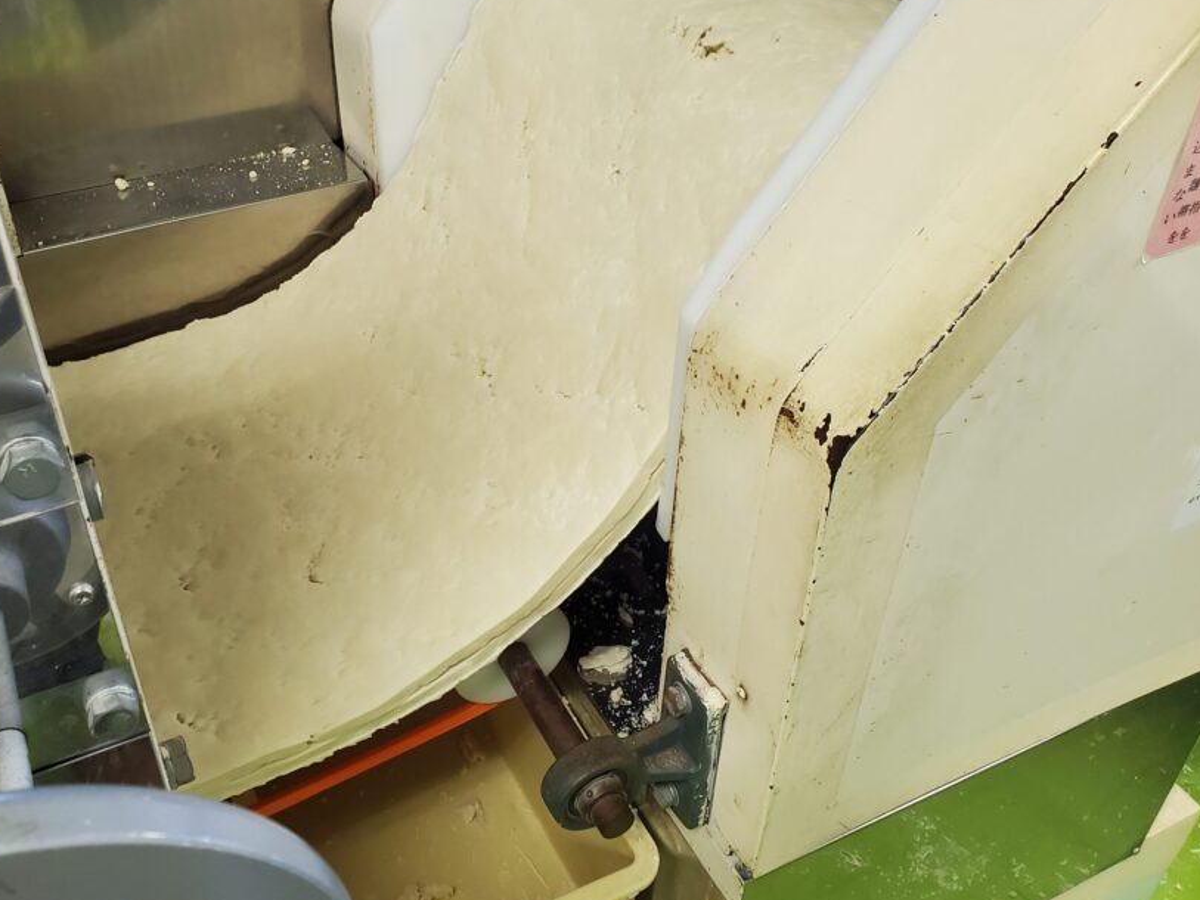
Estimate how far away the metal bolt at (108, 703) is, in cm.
47.4
